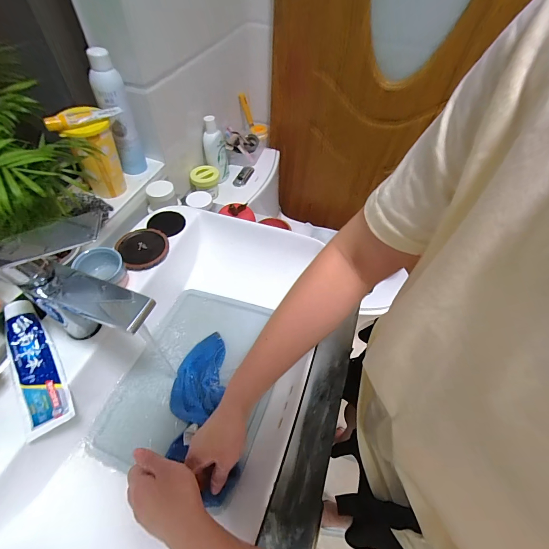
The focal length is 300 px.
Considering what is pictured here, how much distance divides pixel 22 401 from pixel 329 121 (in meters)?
1.140

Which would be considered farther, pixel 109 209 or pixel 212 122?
pixel 212 122

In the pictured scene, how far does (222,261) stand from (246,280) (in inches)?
2.50

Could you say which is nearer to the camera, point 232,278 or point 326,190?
point 232,278

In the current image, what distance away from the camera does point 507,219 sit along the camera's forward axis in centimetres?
18.4

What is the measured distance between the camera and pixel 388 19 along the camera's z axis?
2.857 ft

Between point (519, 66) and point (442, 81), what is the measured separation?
94.1 centimetres

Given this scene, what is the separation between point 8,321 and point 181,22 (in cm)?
89.4

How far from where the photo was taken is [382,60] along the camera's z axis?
93.8cm

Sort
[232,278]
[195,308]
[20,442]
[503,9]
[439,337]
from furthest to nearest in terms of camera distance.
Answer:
1. [503,9]
2. [232,278]
3. [195,308]
4. [20,442]
5. [439,337]

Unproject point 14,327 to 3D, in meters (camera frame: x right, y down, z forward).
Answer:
(-0.364, 0.074, 0.420)

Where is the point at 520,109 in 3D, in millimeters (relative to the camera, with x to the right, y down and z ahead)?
(137, -92, 168)

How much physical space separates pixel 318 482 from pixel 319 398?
10.9cm

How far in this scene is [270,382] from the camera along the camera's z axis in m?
0.353

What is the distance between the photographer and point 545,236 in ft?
0.559

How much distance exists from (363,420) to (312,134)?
102.7 centimetres

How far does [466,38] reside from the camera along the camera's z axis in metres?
0.814

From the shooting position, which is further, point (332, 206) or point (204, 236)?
point (332, 206)

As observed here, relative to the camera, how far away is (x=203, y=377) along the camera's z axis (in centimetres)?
48.2

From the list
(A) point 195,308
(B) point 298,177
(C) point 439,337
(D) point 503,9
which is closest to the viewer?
(C) point 439,337

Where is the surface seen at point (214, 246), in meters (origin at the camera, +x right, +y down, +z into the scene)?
(-0.124, -0.058, 0.625)

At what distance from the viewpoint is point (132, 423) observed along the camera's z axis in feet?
1.508

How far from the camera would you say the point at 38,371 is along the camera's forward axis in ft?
1.350
